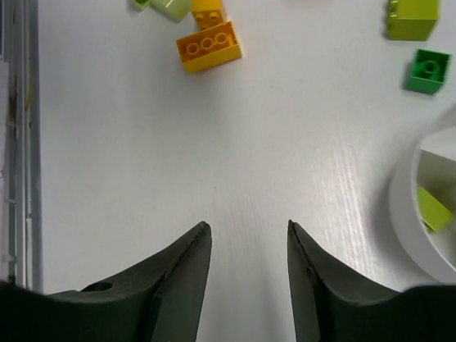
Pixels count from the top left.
Question: How far ahead of the fingertips is the dark green lego at (426,78), measured along the gripper's pointing direction? Round it.
Answer: 0.20m

Question: Lateral offset, tool tip to the dark green lego at (426,78)? Round it.
Answer: Right by 0.16m

